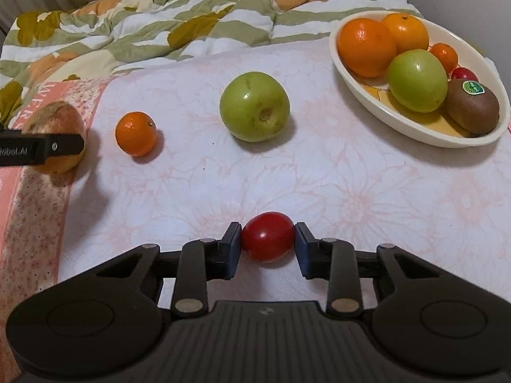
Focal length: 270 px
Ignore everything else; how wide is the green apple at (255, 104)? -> 0.05 m.
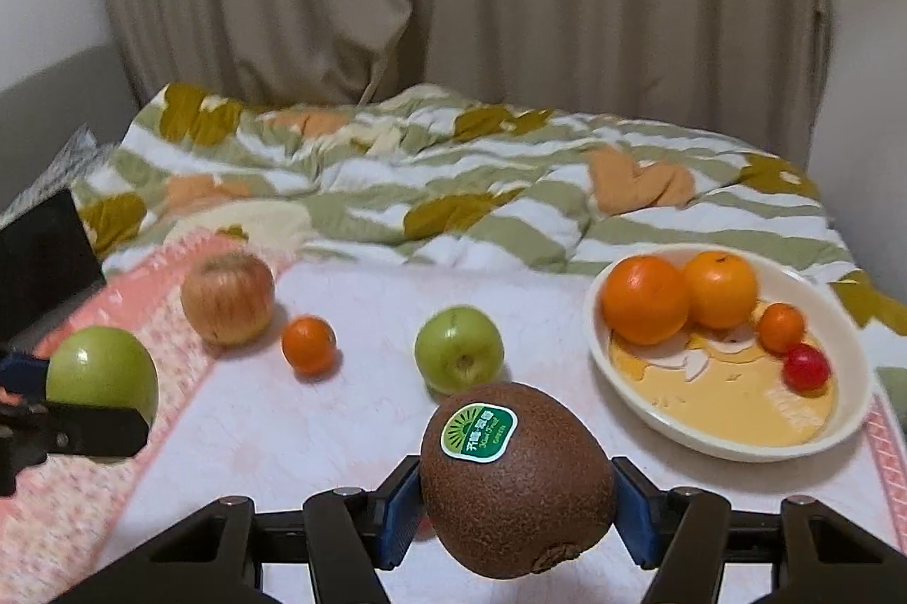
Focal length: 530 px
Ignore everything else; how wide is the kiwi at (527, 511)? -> 0.04 m.
